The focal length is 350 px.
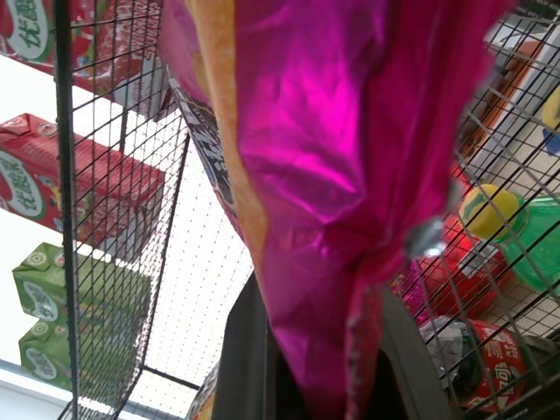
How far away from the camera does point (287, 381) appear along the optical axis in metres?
0.061

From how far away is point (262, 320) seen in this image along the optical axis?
65 millimetres

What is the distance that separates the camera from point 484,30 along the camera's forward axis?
1.67 inches

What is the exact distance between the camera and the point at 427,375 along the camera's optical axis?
0.209 ft

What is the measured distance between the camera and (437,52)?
44 mm

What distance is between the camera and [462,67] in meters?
0.044

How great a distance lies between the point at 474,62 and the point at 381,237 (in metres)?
0.027

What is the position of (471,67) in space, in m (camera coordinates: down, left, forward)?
(-0.018, -0.025, 0.044)

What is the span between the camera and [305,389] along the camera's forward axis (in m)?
0.060

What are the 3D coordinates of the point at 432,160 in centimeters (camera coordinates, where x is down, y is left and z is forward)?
(-0.7, -2.2, 4.8)

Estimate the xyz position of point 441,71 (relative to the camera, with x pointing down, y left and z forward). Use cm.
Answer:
(-1.8, -2.2, 4.5)

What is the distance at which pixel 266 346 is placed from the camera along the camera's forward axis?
6.2cm

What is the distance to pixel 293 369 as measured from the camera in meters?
0.060
